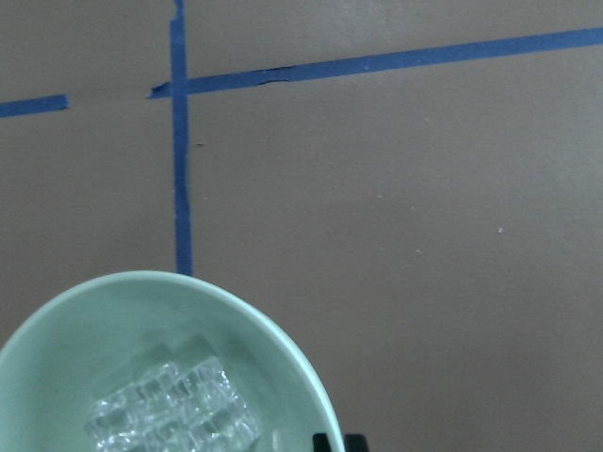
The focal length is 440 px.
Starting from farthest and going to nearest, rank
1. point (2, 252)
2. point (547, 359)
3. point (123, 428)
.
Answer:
point (2, 252) > point (547, 359) > point (123, 428)

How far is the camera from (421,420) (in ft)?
0.753

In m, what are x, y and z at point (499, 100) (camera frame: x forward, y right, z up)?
(0.245, 0.111, 0.070)

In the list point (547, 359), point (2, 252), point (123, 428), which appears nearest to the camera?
point (123, 428)

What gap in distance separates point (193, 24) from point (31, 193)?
145 mm

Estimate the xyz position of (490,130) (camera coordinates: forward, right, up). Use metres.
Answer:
(0.244, 0.105, 0.053)

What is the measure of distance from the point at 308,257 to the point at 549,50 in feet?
0.591

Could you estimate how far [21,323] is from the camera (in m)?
0.260

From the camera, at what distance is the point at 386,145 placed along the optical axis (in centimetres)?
24.9

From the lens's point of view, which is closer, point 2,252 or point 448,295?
point 448,295

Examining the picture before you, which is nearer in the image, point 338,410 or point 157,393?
point 157,393

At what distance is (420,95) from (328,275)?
0.116 meters

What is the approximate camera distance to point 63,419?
0.191 m

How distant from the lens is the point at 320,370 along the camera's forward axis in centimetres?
23.7

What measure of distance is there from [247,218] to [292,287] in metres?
0.048

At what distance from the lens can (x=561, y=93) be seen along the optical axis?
24.2 cm

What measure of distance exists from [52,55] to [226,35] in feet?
0.377

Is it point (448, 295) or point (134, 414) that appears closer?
point (134, 414)

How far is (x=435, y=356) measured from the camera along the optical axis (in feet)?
0.764

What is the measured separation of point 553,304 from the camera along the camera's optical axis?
0.230m

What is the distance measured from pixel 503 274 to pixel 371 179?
3.45 inches

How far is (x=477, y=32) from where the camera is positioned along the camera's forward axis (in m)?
0.251

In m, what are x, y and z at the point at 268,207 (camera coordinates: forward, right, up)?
(0.252, -0.020, 0.010)
